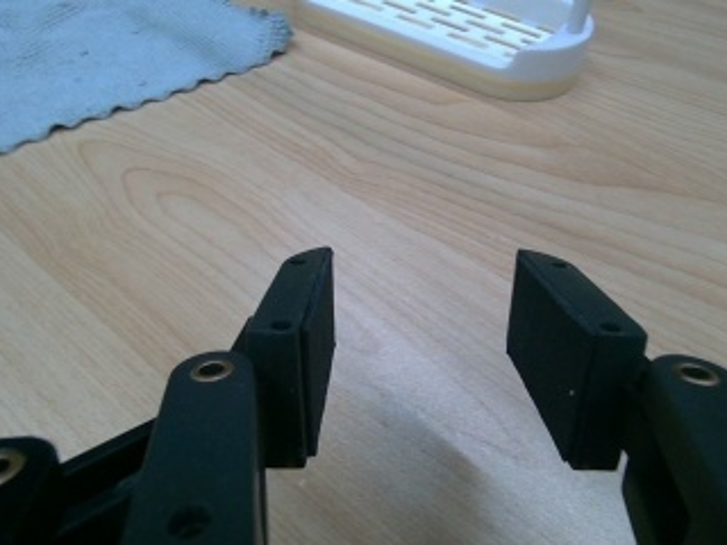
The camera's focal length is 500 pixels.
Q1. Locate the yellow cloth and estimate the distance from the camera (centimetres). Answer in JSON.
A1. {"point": null, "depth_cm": null}

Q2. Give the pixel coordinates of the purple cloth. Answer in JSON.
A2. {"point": null}

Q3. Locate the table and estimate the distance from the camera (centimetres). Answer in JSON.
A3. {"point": [585, 194], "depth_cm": 18.6}

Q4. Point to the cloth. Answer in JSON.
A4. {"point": [48, 57]}

